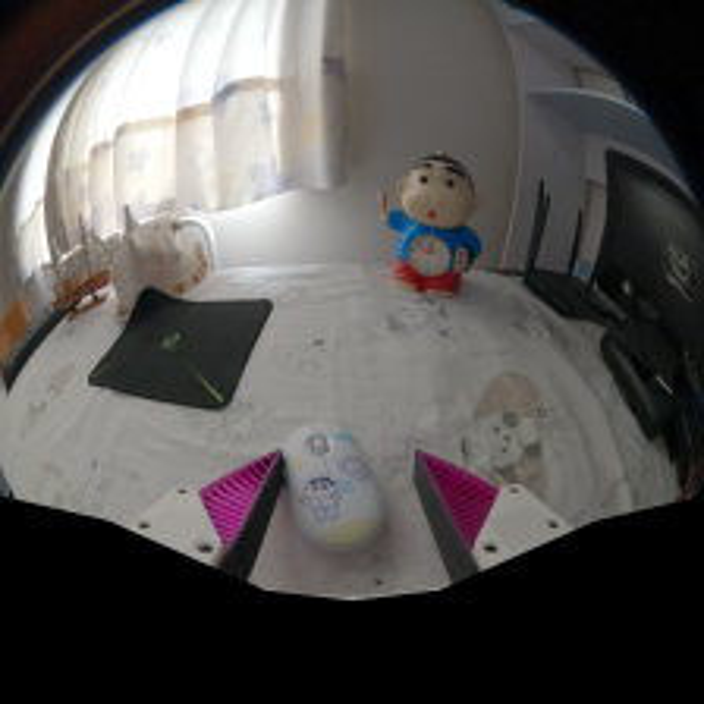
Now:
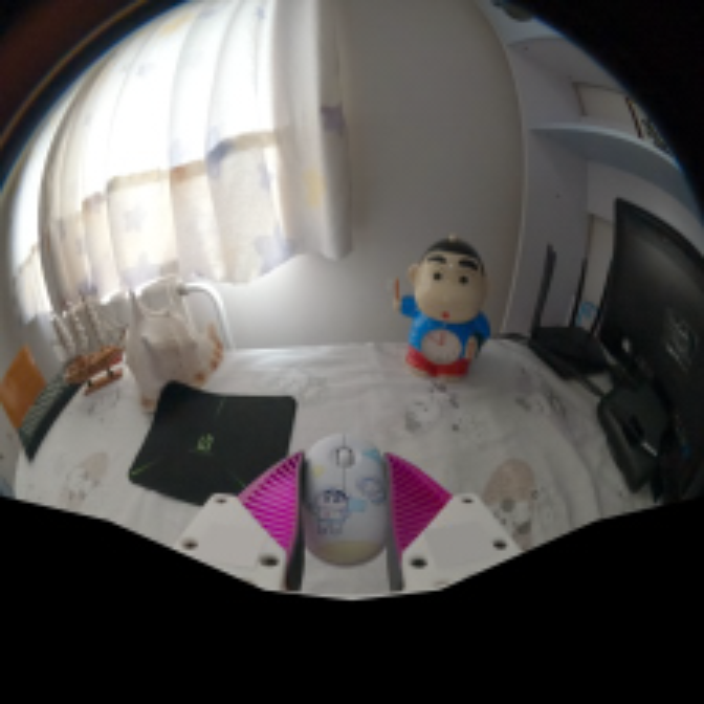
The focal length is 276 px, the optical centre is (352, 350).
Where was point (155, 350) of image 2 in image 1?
[138, 253]
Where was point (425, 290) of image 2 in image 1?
[412, 194]
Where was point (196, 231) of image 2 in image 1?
[195, 164]
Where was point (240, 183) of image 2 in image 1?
[242, 117]
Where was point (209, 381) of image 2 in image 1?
[187, 293]
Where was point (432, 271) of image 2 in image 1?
[419, 176]
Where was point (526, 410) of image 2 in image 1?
[523, 332]
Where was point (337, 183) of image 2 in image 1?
[334, 120]
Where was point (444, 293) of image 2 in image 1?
[430, 194]
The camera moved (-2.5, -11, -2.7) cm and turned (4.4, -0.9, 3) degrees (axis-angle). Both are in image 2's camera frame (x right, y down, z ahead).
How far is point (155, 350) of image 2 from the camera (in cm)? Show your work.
In image 1: (138, 253)
Lens distortion: too large to triangulate
Estimated depth ≈ 35.2 cm
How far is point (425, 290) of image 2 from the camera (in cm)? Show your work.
In image 1: (412, 194)
Lens distortion: too large to triangulate
Estimated depth ≈ 36.5 cm
